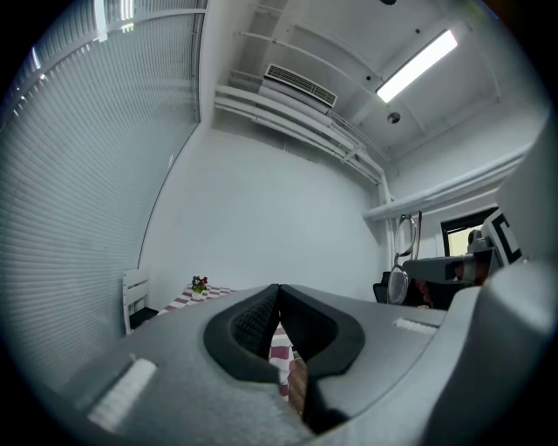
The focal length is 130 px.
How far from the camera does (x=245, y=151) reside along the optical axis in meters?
1.519

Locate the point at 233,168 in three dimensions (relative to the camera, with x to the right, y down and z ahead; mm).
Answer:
(-516, -616, 1407)

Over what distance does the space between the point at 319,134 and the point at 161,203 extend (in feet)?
6.599

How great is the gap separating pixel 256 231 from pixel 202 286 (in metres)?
0.753

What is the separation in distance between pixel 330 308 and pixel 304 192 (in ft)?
5.660

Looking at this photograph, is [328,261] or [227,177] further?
[328,261]

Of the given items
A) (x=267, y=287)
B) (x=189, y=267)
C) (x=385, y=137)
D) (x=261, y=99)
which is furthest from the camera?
(x=385, y=137)

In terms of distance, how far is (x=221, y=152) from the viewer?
139.6 cm

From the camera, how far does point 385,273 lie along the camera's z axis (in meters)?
1.306

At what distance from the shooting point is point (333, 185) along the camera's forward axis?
76.88 inches

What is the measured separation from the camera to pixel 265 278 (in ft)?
4.206

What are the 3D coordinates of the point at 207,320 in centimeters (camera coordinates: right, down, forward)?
(-3.6, 5.1, 5.3)

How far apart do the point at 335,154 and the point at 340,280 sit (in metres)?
1.817

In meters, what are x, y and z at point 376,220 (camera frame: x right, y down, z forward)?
(1.923, -0.027, 2.247)

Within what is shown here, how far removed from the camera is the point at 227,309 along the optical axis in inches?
2.60

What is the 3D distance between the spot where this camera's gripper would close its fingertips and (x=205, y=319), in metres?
0.072

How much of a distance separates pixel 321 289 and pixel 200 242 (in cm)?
146.3

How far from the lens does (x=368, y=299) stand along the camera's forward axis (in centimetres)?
177.1

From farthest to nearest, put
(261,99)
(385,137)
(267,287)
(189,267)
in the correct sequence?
1. (385,137)
2. (261,99)
3. (189,267)
4. (267,287)

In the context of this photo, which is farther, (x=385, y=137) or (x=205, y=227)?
(x=385, y=137)

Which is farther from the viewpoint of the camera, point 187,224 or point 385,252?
point 385,252

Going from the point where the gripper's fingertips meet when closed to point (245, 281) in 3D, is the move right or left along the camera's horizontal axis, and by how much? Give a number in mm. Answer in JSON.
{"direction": "left", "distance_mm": 329}

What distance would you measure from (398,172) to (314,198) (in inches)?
70.97

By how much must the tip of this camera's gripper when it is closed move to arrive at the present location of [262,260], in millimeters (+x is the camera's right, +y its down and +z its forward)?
(-166, 334, 1202)

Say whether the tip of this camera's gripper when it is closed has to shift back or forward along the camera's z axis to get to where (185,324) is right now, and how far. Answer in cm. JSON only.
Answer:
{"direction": "back", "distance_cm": 6.3}

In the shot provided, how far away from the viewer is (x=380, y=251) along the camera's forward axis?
2115mm

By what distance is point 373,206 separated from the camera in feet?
7.495
